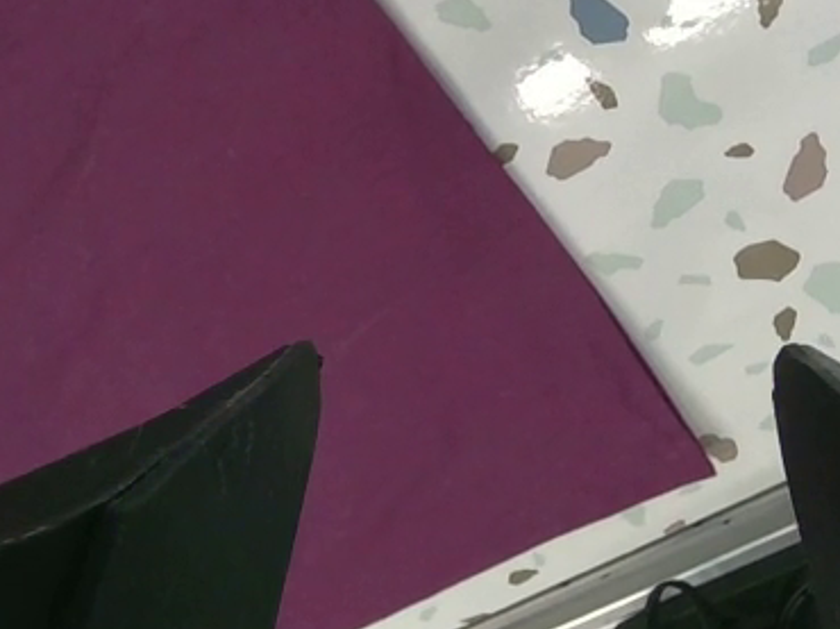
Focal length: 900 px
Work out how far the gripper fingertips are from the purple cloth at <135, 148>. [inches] 7.3
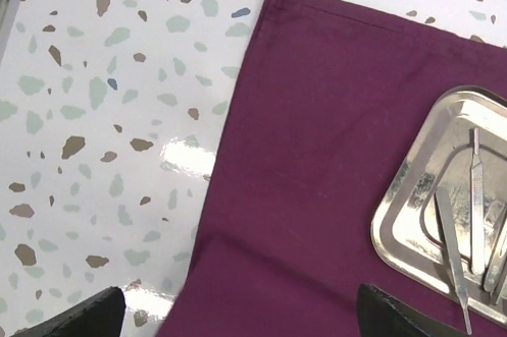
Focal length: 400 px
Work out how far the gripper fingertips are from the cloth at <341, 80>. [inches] 9.7
